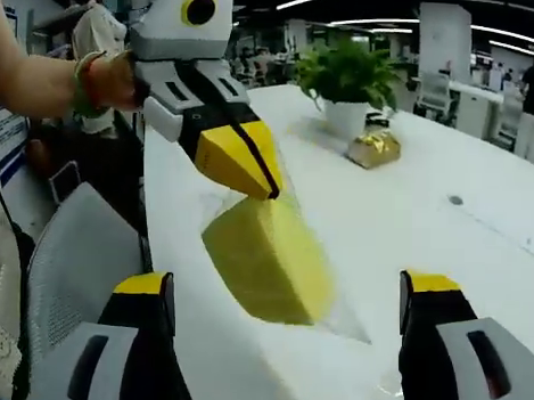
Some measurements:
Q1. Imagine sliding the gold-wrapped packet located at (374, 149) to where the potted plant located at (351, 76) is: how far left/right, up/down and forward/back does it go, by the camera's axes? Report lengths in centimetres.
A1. left by 3.2 centimetres; up by 22.4 centimetres; forward by 7.2 centimetres

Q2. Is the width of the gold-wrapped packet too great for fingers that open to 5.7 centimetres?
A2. yep

